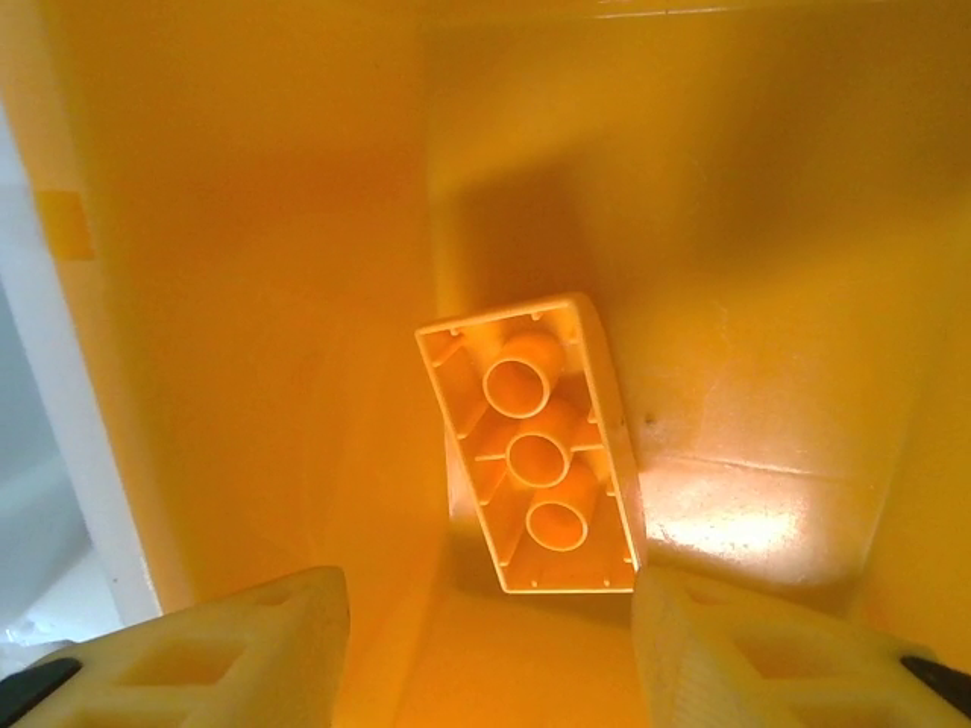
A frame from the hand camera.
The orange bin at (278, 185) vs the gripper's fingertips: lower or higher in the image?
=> The orange bin at (278, 185) is higher in the image.
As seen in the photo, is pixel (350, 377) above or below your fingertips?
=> In the photo, pixel (350, 377) is above the fingertips.
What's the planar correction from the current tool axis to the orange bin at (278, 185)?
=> Move 1.2 in to the left and 2.3 in up.
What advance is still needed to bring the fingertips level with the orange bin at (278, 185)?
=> About 0.8 in along the axis.
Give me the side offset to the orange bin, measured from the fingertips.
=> That's 1.2 in to the left.
